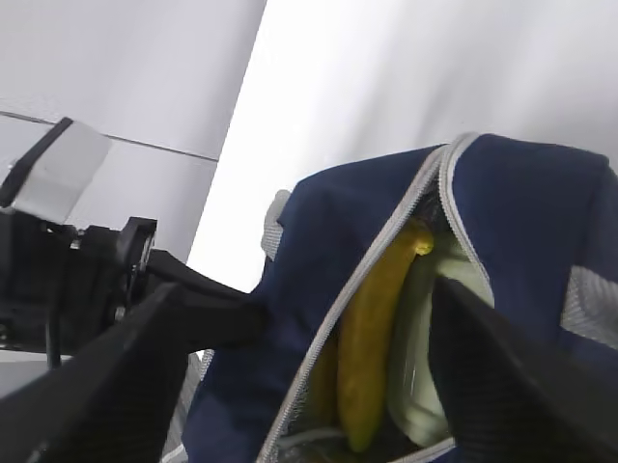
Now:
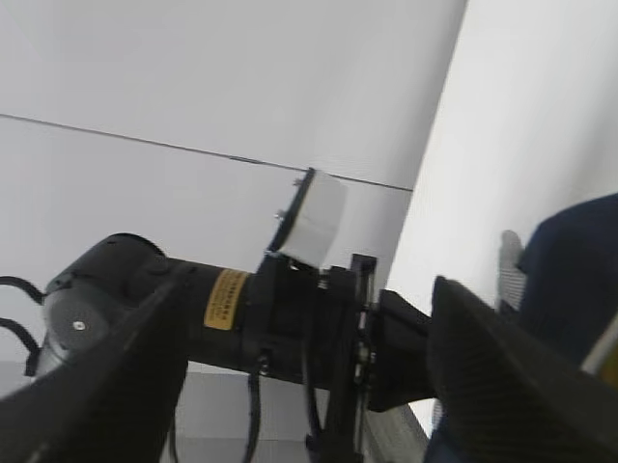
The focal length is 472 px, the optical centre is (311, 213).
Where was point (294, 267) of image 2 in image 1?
[48, 230]
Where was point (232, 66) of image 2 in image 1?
[3, 5]
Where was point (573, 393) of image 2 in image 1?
on the gripper
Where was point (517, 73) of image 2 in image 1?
[310, 53]
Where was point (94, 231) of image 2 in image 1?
out of view
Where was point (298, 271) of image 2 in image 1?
[53, 234]
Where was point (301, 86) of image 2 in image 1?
[92, 39]
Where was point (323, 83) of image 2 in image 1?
[118, 38]
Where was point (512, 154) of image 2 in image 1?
[305, 129]
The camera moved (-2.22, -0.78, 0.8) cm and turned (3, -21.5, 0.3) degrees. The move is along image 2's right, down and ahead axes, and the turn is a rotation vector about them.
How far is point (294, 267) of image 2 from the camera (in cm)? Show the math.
In image 1: (48, 230)
Lens distortion: small
Corrected for the turn = (48, 230) rotated by (-3, 21.5, -0.3) degrees = (248, 252)
Disparity in x = 248 - 294 = -46 px
Pixels from centre = 248 - 311 = -63 px
Depth = (focal length · move right - pixels from centre · move ahead) / disparity = (472 · (-2.22) - (-63) · 0.8) / (-46) = (-1047.84 - (-50.4)) / (-46) = -997.44 / (-46) = 21.7 cm
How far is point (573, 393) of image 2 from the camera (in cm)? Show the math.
In image 1: it moves with the camera, so can't triangulate
Estimated depth ≈ 7.2 cm
